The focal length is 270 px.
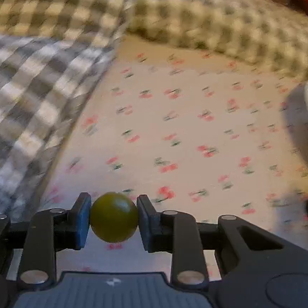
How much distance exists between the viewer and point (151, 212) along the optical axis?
122 millimetres

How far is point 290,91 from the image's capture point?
1.103 feet

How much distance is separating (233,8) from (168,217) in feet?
1.087

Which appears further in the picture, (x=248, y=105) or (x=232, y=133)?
(x=248, y=105)

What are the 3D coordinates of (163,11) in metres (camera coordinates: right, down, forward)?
(0.017, -0.181, 0.307)

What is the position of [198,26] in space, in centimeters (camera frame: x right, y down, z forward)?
(6.4, -16.6, 32.1)

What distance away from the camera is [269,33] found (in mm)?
330

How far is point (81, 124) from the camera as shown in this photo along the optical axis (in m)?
0.235

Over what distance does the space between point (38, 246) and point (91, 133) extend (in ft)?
0.551

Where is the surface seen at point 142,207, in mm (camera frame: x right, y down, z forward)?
(-6, 26, 131)

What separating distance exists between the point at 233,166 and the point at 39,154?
0.171m

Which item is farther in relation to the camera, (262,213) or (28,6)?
(28,6)

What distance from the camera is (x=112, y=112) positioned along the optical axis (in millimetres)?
251

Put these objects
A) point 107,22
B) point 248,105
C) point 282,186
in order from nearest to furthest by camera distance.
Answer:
point 282,186, point 107,22, point 248,105

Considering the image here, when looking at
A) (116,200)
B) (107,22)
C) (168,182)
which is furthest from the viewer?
(107,22)

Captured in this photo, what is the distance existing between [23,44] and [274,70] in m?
0.333

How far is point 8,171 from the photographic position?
0.515 ft

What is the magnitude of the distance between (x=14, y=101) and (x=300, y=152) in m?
0.297

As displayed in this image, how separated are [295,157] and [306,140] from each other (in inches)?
1.66

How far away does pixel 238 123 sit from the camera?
0.281 metres

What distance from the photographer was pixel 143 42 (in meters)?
0.328

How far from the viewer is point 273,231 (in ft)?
0.705

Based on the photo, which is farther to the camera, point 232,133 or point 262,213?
point 232,133
